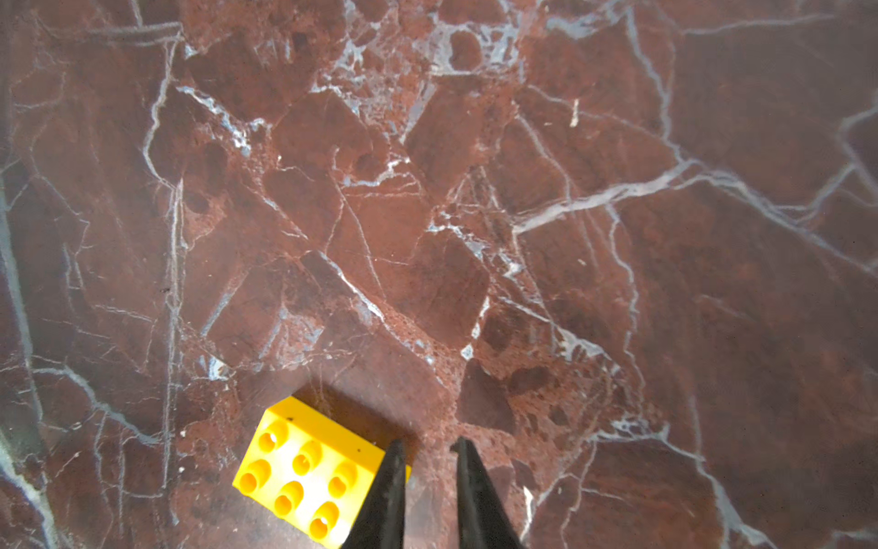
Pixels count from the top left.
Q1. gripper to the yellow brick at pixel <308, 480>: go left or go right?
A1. The yellow brick at pixel <308, 480>? left.

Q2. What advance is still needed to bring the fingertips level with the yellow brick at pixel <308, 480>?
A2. The yellow brick at pixel <308, 480> is 1.2 cm ahead.

